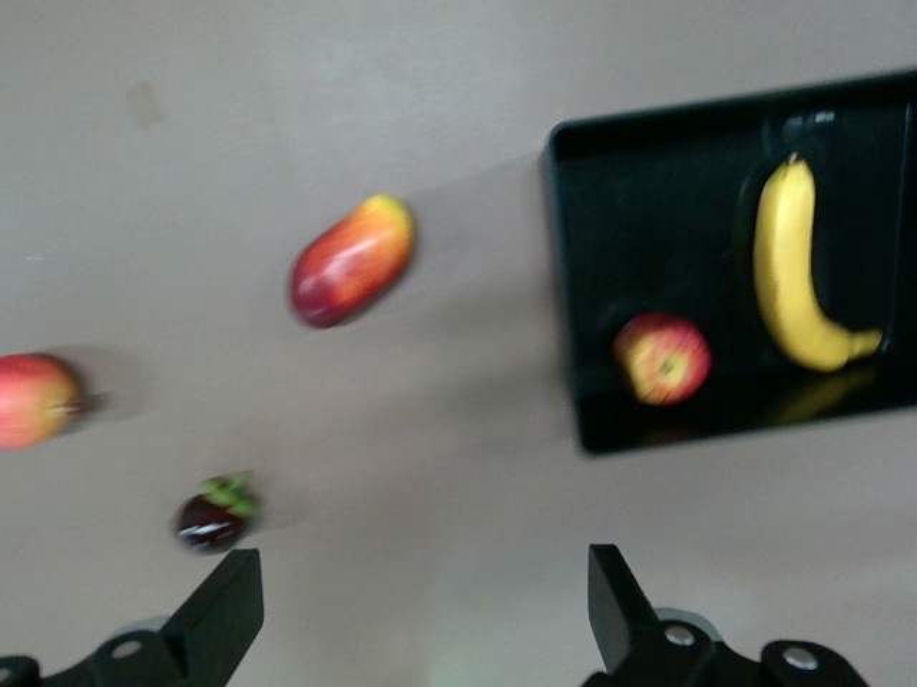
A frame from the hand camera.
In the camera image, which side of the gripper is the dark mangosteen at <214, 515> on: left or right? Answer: Left
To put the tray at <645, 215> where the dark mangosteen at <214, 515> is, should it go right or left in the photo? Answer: Left
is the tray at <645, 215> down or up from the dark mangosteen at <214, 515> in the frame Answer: Up
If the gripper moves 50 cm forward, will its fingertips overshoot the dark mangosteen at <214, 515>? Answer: Yes
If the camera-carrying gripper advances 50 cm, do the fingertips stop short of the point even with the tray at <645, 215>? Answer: No
